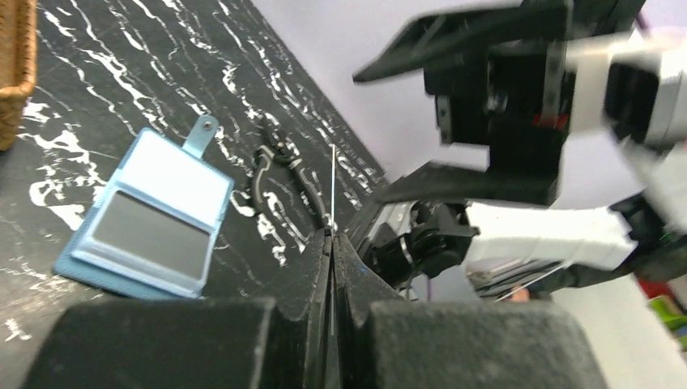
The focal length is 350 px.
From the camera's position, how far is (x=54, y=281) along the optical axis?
0.760 feet

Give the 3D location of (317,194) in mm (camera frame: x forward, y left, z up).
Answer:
(486, 28, 5)

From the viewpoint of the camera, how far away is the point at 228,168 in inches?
15.86

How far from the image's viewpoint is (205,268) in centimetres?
29.8

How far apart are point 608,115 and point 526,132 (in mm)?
46

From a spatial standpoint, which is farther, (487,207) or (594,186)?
(594,186)

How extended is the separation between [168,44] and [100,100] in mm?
150

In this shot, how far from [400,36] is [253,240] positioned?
0.812 feet

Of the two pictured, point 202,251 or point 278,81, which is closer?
point 202,251

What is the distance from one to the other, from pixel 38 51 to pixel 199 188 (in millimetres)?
181

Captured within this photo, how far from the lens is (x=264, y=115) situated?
51.3cm

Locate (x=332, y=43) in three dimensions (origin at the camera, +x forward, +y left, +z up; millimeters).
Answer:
(680, 9, 301)

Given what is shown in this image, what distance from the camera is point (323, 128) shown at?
2.057 feet

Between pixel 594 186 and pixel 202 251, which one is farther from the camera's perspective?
pixel 594 186

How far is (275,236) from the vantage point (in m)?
0.402

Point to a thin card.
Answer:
(333, 186)

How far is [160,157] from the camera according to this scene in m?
0.322

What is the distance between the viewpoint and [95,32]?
0.364m
